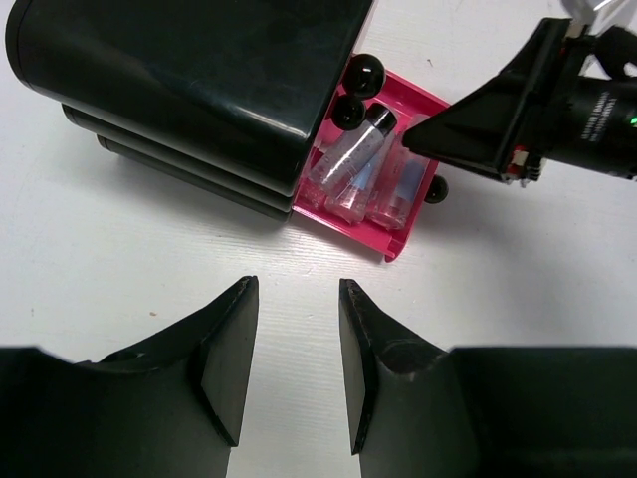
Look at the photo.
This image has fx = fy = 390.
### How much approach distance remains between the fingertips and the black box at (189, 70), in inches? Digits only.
5.9

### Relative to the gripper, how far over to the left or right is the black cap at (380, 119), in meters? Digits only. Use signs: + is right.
0.065

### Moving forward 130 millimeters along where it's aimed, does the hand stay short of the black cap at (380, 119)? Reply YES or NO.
YES

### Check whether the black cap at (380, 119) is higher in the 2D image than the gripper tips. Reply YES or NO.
YES

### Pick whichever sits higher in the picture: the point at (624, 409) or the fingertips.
the fingertips

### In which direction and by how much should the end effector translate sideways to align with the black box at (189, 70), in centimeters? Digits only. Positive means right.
-7.0

